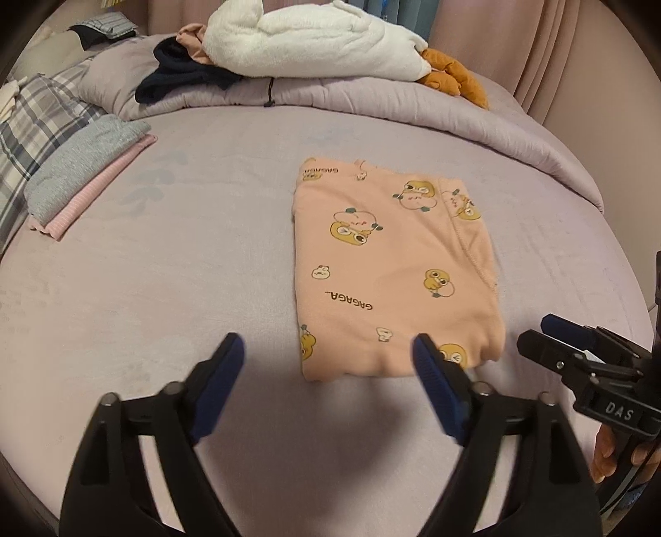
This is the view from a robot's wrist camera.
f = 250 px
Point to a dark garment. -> (181, 77)
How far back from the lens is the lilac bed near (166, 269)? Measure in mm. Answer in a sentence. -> The lilac bed near (166, 269) sits about 199 mm away.
